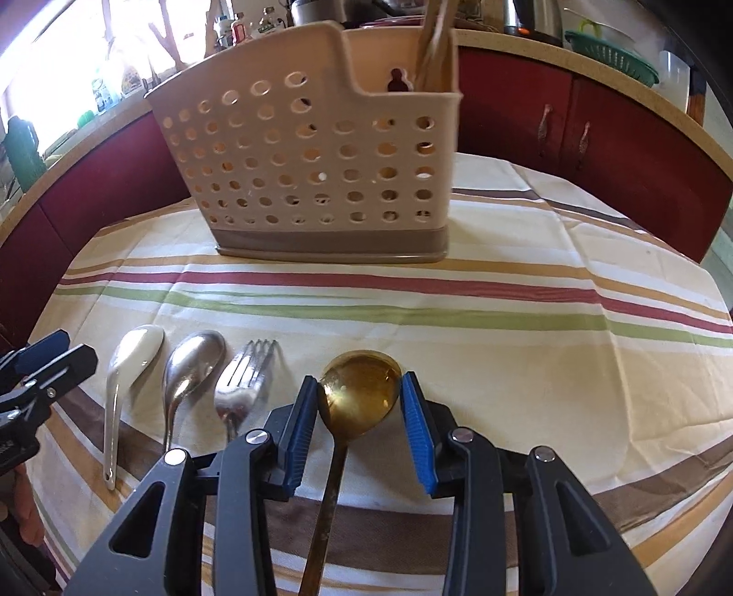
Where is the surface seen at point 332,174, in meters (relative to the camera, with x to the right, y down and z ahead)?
(-0.013, -0.075, 0.137)

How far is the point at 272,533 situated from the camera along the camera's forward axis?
0.092 metres

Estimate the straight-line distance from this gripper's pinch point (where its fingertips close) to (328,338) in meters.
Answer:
0.036

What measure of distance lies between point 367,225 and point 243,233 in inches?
3.59

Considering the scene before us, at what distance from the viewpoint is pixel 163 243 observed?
0.242 metres

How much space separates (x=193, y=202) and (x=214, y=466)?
0.347 meters

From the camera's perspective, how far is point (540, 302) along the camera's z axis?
14.7 cm

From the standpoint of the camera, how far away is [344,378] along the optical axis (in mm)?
116

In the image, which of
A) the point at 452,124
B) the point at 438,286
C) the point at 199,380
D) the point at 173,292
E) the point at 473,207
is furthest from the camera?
the point at 473,207

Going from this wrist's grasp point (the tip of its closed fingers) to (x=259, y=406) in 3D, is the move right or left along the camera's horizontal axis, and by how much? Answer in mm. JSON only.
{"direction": "left", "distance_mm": 50}

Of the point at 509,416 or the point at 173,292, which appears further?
the point at 173,292

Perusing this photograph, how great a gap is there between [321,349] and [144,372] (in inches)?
5.05

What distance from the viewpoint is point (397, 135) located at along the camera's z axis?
11.5 centimetres

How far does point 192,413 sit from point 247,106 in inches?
6.54

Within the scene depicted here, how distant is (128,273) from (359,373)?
275 mm

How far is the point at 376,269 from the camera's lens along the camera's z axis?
0.582 feet

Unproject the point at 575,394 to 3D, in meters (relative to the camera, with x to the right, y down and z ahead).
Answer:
(0.114, 0.042, 0.110)

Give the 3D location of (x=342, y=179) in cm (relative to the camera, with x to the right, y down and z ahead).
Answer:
(-0.8, -7.3, 13.9)

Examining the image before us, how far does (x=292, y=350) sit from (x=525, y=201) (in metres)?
0.244

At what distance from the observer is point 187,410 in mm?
131

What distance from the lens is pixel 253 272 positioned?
0.191m

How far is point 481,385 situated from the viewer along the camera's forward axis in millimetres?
124

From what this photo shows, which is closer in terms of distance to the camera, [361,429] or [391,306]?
[361,429]

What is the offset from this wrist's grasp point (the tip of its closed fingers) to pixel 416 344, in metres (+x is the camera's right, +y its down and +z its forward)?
(0.029, -0.021, 0.013)

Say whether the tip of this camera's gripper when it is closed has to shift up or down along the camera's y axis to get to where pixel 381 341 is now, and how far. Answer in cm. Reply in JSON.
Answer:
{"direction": "up", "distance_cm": 2.2}

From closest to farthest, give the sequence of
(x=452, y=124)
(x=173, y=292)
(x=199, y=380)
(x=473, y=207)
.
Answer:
(x=452, y=124) < (x=199, y=380) < (x=173, y=292) < (x=473, y=207)

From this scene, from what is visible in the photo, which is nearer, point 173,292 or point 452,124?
point 452,124
